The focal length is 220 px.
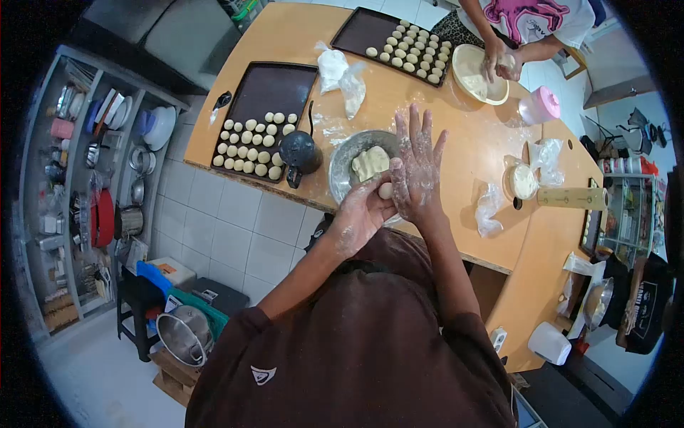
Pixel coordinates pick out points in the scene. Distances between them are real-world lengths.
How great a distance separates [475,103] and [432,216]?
528 millimetres

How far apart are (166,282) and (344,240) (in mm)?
1357

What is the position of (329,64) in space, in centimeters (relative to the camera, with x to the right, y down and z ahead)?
(-5.1, -44.9, 50.7)

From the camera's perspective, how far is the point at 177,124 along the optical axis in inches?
45.88

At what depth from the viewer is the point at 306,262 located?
317 mm

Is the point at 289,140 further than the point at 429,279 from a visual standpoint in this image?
Yes

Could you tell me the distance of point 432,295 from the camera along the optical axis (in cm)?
34.9

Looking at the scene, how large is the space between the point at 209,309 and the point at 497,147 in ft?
4.844

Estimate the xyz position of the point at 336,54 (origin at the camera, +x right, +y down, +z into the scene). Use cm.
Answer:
(-3.0, -48.2, 49.7)

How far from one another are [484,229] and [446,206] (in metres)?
0.148

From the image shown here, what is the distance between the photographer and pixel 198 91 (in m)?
1.293

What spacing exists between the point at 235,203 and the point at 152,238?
0.853 m

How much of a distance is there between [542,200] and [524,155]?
17.2 cm

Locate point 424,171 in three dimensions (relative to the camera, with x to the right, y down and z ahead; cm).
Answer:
(11.1, -7.3, 29.8)

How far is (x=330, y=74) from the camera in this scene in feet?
1.692

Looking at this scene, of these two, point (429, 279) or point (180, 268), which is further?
point (180, 268)

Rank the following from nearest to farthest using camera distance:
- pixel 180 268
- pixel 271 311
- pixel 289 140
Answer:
1. pixel 271 311
2. pixel 289 140
3. pixel 180 268

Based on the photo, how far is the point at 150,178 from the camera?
1110 millimetres

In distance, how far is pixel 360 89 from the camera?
1.681 ft

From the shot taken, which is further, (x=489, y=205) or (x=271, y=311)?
(x=489, y=205)

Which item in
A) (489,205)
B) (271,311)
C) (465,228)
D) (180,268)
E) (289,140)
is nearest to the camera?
(271,311)

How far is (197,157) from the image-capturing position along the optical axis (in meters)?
0.550

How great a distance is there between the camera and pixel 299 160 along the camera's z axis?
1.496 ft
